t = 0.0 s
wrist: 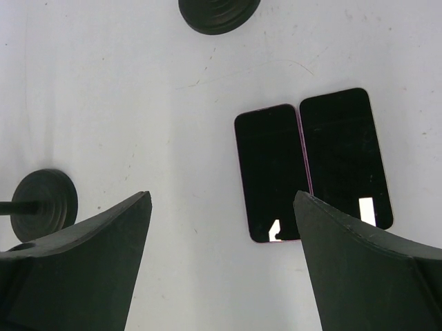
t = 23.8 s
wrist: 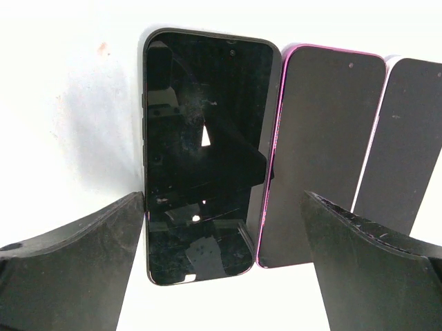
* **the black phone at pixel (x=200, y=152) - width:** 7 centimetres
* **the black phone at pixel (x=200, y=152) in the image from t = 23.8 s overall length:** 15 centimetres
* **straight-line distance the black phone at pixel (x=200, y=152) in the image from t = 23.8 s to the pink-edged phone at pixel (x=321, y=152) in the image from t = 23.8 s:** 8 centimetres
